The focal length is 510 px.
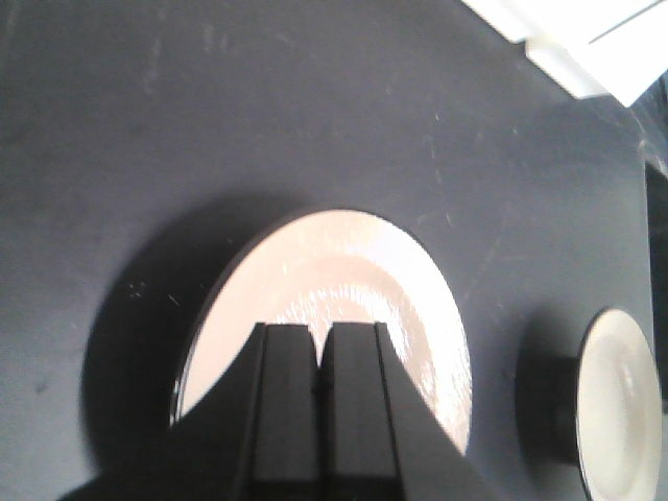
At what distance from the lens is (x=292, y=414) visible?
0.265ft

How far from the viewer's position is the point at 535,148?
59.3 centimetres

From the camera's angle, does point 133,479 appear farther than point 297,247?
No

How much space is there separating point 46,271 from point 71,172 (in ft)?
0.167

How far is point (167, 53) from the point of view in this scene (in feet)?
1.019

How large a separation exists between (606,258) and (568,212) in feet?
0.350

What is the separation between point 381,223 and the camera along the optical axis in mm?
341

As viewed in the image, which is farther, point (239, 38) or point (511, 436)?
point (511, 436)

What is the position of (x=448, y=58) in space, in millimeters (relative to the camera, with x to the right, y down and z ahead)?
(124, -164, 504)

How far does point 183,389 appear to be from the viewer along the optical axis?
0.234 metres

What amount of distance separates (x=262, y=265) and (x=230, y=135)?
0.100 meters

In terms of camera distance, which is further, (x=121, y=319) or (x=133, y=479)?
(x=121, y=319)

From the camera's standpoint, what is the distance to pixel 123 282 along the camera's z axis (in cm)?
26.9

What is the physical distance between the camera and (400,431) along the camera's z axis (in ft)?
0.255

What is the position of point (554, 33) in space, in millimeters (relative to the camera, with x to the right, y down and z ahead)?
(254, -211, 567)

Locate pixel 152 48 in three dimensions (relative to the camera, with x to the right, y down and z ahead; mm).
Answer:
(-98, -104, 303)

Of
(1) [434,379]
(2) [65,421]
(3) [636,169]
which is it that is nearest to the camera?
(2) [65,421]

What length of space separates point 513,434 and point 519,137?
0.308 m

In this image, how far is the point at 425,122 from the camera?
1.536ft

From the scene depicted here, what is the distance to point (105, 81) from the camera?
0.918 feet

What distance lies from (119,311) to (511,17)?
512mm

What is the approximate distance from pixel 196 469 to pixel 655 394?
2.238 feet

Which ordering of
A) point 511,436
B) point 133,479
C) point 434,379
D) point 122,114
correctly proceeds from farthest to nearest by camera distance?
point 511,436, point 434,379, point 122,114, point 133,479
